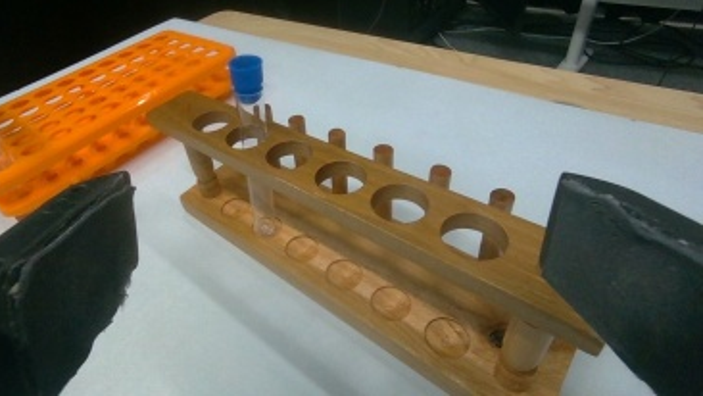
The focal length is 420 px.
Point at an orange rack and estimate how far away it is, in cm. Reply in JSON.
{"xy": [73, 129], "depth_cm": 32.8}
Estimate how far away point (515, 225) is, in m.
0.15
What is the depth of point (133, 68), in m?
0.41
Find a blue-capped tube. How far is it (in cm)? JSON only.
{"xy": [246, 64], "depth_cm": 19.4}
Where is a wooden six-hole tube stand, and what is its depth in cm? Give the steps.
Position in the image: (463, 312)
Opposite edges: (191, 92), (572, 356)
Size in pixels = sqrt((572 - 191)^2 + (356 - 92)^2) = 464 px
Actual size ≈ 24.0 cm
Depth = focal length * actual size / size in pixels = 420 * 24.0 / 464 = 21.7 cm
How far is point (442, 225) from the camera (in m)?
0.16
